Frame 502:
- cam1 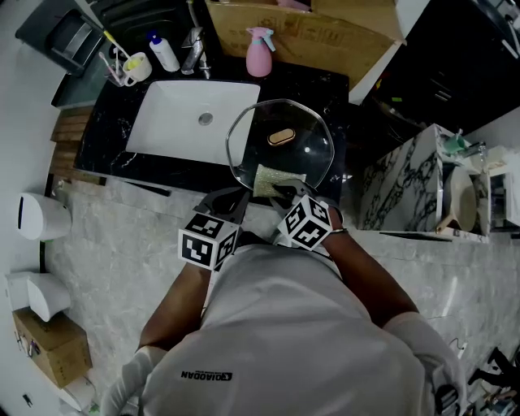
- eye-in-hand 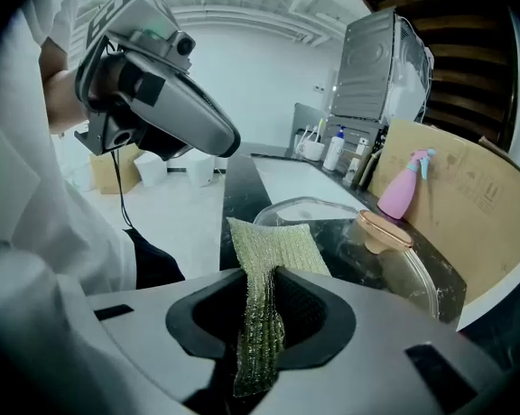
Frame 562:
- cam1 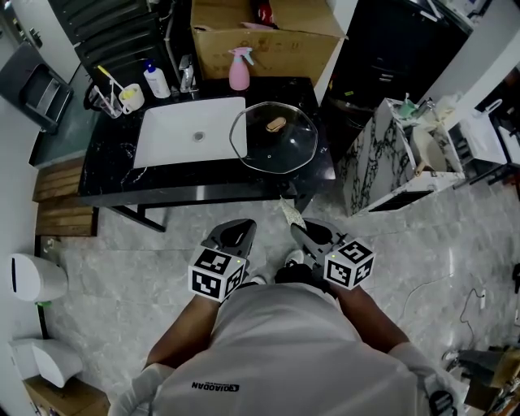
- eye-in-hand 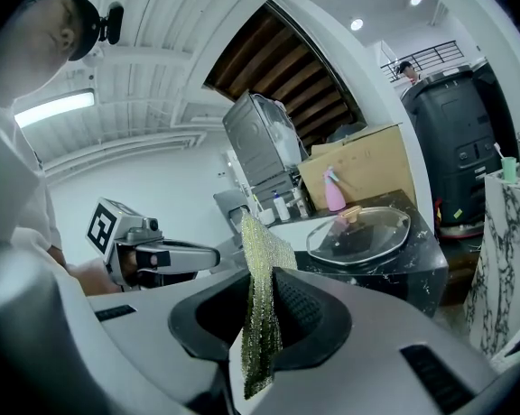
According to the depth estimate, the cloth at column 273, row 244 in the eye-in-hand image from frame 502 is 0.4 ft from the camera.
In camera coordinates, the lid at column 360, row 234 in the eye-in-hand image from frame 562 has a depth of 1.0 ft.
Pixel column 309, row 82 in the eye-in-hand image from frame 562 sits 4.5 ft from the camera.
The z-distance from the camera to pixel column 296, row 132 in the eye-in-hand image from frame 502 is 6.5 ft.
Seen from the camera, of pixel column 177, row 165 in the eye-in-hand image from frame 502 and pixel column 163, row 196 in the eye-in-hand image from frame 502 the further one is pixel column 177, row 165 in the eye-in-hand image from frame 502.
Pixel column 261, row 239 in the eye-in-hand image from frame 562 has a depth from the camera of 0.4 ft.
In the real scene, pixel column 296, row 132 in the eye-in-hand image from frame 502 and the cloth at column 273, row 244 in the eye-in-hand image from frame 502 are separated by 7.6 ft, point to point.
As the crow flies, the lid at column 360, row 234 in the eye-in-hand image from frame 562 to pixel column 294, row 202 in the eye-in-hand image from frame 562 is 1.3 ft.
